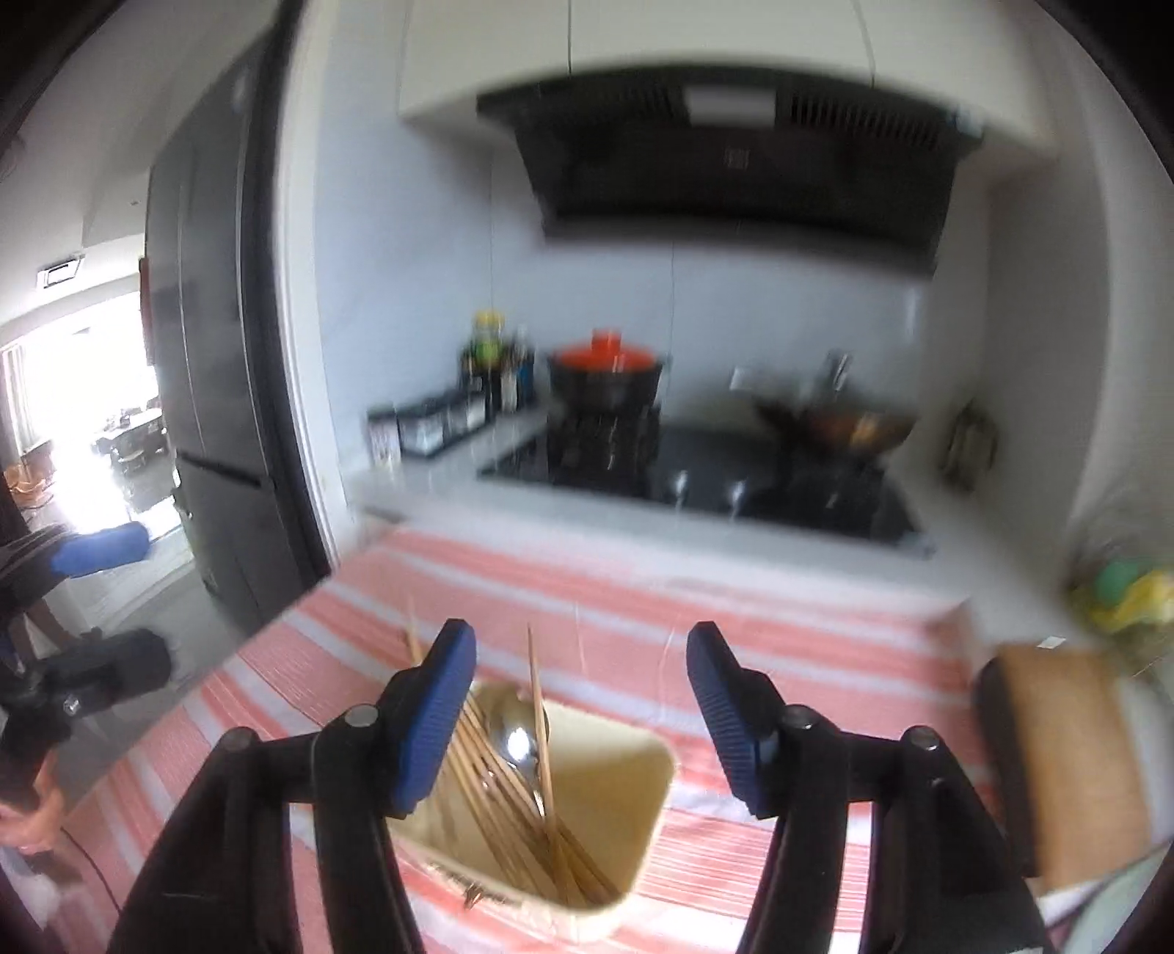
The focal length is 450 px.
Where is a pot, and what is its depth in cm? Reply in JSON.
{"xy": [601, 376], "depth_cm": 75.2}
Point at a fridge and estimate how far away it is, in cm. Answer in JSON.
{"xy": [242, 498], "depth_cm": 88.1}
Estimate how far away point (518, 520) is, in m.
0.633
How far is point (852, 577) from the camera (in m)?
0.494
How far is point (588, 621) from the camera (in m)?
0.515
